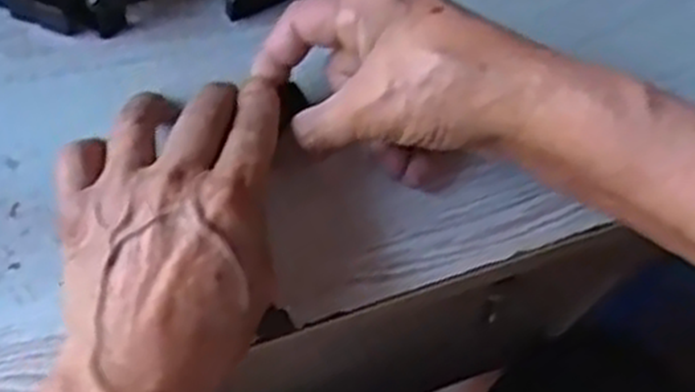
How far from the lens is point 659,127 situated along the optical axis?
36.4 cm

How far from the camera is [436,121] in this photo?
1.288 feet

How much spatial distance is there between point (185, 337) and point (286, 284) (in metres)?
0.078

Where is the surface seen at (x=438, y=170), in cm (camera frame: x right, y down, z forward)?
(4.1, -1.2, 44.7)

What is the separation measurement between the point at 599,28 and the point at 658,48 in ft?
0.102

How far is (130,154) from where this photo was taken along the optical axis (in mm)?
391

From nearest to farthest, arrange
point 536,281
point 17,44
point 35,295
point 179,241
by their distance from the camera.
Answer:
point 179,241, point 35,295, point 17,44, point 536,281

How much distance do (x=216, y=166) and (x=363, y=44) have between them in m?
0.087

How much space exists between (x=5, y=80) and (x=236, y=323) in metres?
0.185

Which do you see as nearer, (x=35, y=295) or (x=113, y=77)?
(x=35, y=295)

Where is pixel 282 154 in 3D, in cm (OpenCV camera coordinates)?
(-3.0, -1.9, 43.3)

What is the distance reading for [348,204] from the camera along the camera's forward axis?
0.440m

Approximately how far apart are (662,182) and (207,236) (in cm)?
17.0

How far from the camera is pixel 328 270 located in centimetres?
42.6

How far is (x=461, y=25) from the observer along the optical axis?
0.397m

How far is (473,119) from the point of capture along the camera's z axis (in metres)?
0.386

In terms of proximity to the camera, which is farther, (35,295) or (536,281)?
(536,281)

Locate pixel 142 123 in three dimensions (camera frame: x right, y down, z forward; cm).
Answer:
(-9.1, -3.2, 40.7)

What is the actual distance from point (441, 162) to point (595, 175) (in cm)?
8.4

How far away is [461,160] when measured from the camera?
1.483ft

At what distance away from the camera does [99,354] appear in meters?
0.352

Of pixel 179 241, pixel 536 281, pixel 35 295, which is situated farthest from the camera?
pixel 536 281
